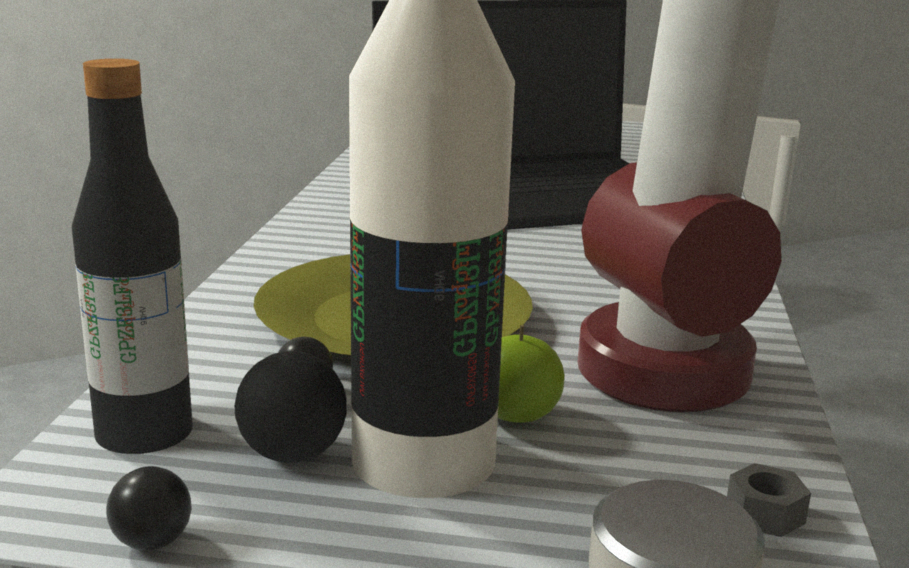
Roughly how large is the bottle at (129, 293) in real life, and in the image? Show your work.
Actual span: about 23.4 cm
Endpoints: (112, 58), (142, 453)
Span in pixels = sqrt((142 - 112)^2 + (453 - 58)^2) = 396 px
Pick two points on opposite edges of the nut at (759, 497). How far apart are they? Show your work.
Actual span: about 4.3 cm
Endpoints: (728, 491), (807, 508)
Span in pixels = sqrt((807 - 728)^2 + (508 - 491)^2) = 81 px
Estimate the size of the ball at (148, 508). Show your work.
Actual span: about 4.2 cm
Endpoints: (106, 508), (191, 508)
Span in pixels = 191 - 106 = 85 px
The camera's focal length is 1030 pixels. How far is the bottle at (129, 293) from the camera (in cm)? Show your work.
Distance = focal length * actual span / span in pixels = 1030 * 23.4 / 396 = 60.9 cm
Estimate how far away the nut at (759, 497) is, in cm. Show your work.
Distance = focal length * actual span / span in pixels = 1030 * 4.3 / 81 = 54.7 cm
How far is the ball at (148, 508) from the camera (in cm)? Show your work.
Distance = focal length * actual span / span in pixels = 1030 * 4.2 / 85 = 50.9 cm
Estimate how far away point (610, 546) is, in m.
0.502
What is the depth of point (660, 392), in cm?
69.3
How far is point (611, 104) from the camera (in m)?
1.281
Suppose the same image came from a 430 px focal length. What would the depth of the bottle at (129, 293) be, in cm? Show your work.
Distance = focal length * actual span / span in pixels = 430 * 23.4 / 396 = 25.4 cm
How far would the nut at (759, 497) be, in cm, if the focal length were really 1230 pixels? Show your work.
Distance = focal length * actual span / span in pixels = 1230 * 4.3 / 81 = 65.3 cm
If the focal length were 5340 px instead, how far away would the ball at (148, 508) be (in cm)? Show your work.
Distance = focal length * actual span / span in pixels = 5340 * 4.2 / 85 = 263.9 cm
